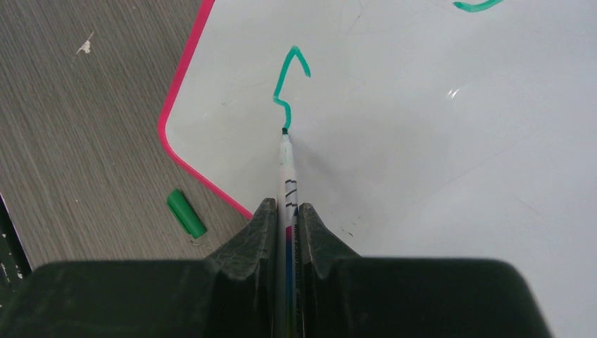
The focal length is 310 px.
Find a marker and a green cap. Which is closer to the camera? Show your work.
Marker: at (286, 315), depth ~ 9.7 cm
Green cap: at (179, 205), depth ~ 24.3 cm
Depths: 9.7 < 24.3
Closer to the camera: marker
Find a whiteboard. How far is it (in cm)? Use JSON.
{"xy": [442, 133], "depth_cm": 15.1}
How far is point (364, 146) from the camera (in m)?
0.17
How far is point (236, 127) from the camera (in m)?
0.20
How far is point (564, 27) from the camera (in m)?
0.12
